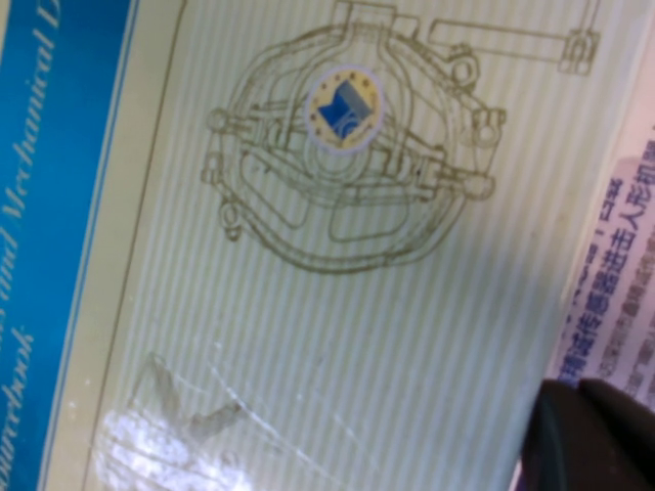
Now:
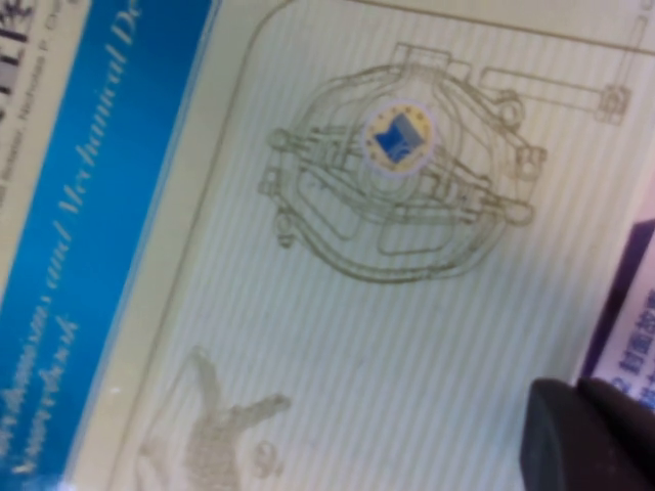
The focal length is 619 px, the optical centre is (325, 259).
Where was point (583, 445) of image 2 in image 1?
on the gripper
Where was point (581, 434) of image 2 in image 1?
on the gripper
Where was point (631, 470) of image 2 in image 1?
on the gripper
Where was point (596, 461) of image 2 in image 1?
on the gripper
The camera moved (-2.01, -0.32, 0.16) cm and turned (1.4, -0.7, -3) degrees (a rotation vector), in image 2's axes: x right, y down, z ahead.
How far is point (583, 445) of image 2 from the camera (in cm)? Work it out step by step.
In image 1: it moves with the camera, so can't triangulate
Estimated depth ≈ 9.0 cm
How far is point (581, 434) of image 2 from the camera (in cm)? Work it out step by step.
In image 1: it moves with the camera, so can't triangulate
Estimated depth ≈ 9.3 cm
